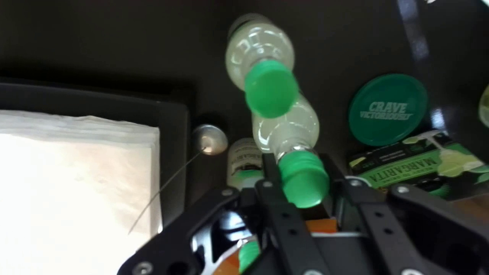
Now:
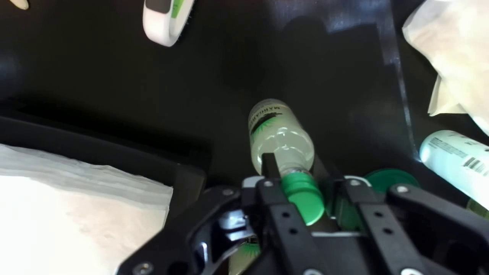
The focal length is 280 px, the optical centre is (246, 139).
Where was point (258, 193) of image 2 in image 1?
on the gripper
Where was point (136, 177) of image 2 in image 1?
[120, 122]
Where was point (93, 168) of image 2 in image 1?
[76, 120]
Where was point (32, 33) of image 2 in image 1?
out of view
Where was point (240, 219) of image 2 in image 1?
moved
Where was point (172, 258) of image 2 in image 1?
on the gripper
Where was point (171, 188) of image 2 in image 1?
[156, 128]
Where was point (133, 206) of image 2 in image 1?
[118, 148]
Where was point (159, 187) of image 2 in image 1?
[144, 129]
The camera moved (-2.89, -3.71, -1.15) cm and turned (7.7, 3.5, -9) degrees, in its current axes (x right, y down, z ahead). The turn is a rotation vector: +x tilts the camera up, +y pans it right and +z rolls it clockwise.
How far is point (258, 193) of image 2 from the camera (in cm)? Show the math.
In image 1: it moves with the camera, so can't triangulate
Estimated depth ≈ 12.0 cm
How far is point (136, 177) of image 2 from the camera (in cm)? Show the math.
In image 1: (120, 122)
Lens distortion: small
Corrected for the turn = (120, 122) rotated by (-7.7, -3.5, 9) degrees = (101, 138)
Shift in y = 138 - 177 = -39 px
Pixels from centre = 138 - 139 = -1 px
Depth = (focal length × move down - pixels from centre × move ahead) / shift = (280 × (-3.71) - (-1) × (-1.15)) / (-39) = (-1038.8 - 1.15) / (-39) = -1039.95 / (-39) = 26.7 cm
